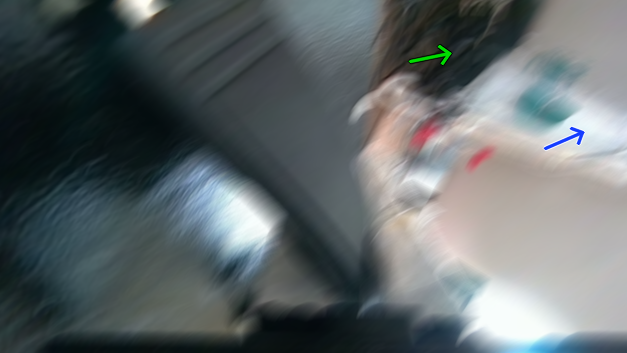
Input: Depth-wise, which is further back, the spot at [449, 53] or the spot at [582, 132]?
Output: Checking the spot at [449, 53] against the spot at [582, 132], the farther from the camera turns out to be the spot at [449, 53].
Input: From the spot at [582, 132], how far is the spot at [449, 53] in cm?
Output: A straight line from the spot at [582, 132] to the spot at [449, 53] would be 30.3 centimeters long.
